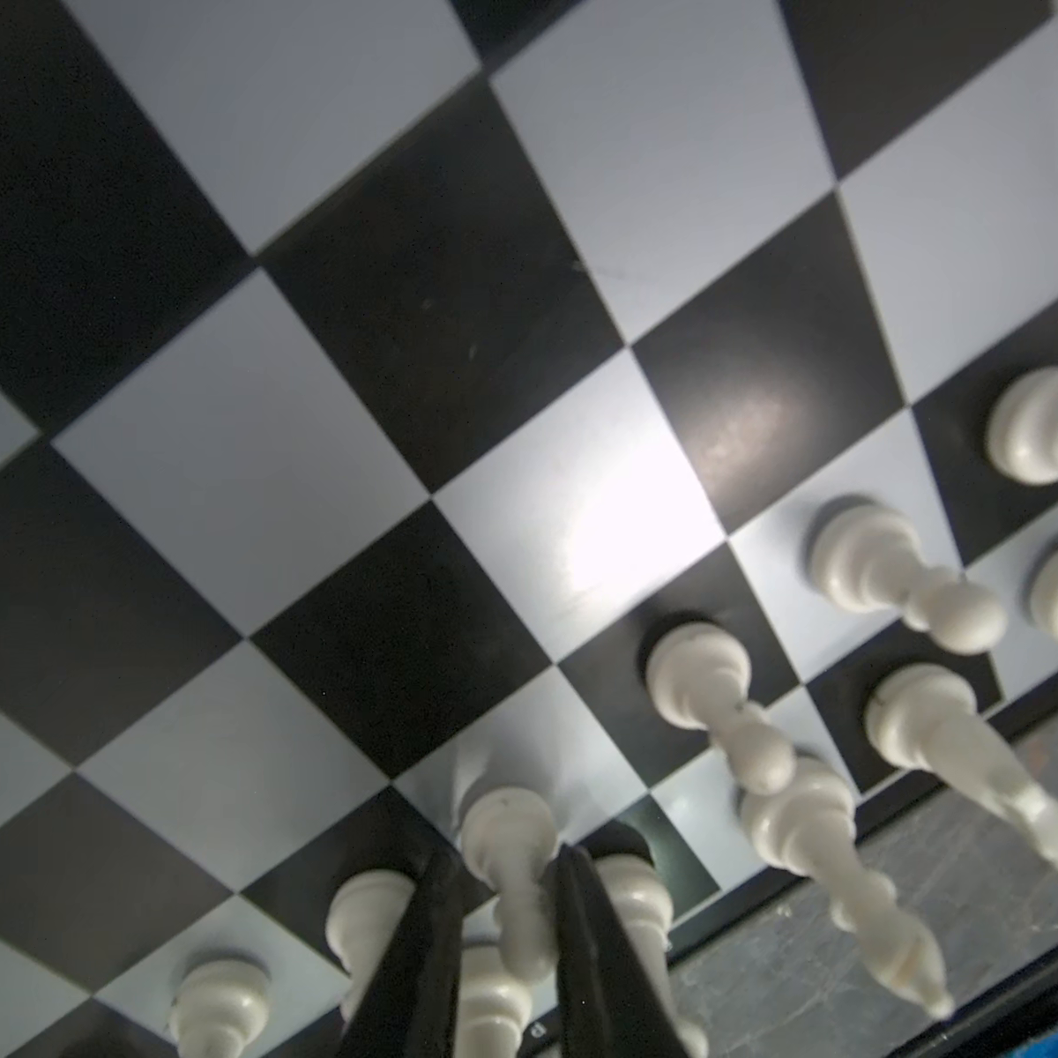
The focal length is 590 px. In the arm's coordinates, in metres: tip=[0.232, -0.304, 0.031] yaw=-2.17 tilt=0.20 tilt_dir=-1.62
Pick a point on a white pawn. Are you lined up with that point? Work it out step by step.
White pawn: pixel (510, 825)
Where the gripper would land: (506, 882)
Gap right in the picture ≈ 0.001 m
Gap up in the picture ≈ 0.007 m
Picture right, in the arm's axes = (cos(yaw), sin(yaw)) = (cos(-2.17), sin(-2.17)) = (-0.564, -0.826)
Picture up, in the arm's axes = (-sin(yaw), cos(yaw)) = (0.826, -0.564)
Move = gap right · picture right + gap up · picture up = 0.001 · (-0.564, -0.826) + 0.007 · (0.826, -0.564) = (0.005, -0.005) m
New position = tip + move = (0.232, -0.304) + (0.005, -0.005) = (0.237, -0.309) m
Length of the move = √(0.005² + (-0.005)²) = 0.007 m
Lined up (within 0.02 m)? 0.007 < 0.02, so yes
